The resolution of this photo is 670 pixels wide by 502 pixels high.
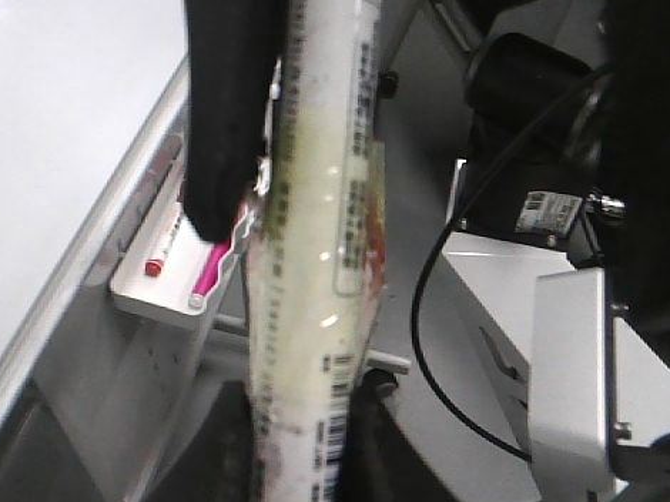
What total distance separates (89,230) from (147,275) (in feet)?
0.54

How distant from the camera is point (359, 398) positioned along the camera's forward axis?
0.344ft

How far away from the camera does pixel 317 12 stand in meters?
0.09

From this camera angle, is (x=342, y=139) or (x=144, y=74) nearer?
(x=342, y=139)

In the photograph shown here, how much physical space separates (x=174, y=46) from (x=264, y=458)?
0.50 meters

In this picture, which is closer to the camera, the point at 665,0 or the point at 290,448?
the point at 290,448

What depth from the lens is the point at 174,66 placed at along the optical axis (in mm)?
534

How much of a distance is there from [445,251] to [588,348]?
1.179 feet

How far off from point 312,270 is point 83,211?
0.38m

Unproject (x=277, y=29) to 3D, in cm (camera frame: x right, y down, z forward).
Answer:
(-0.8, -3.0, 9.5)

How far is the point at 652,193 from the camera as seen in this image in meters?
0.12

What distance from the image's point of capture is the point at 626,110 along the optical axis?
0.428 feet

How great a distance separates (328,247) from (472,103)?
0.44 metres

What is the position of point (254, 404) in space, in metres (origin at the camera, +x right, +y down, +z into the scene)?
(-0.011, 0.021, 0.098)

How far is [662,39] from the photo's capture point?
0.392 feet

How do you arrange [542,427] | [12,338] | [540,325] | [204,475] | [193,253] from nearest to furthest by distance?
[204,475], [542,427], [540,325], [12,338], [193,253]

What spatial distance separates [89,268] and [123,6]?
0.20 m

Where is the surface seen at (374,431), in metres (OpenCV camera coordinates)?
(0.005, 0.024, 0.096)

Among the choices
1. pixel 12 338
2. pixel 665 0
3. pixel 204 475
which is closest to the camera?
pixel 204 475

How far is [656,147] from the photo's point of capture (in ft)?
0.40

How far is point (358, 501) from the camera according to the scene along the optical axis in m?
0.09

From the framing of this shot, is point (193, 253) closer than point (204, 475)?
No

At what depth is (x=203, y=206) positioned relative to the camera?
100 mm
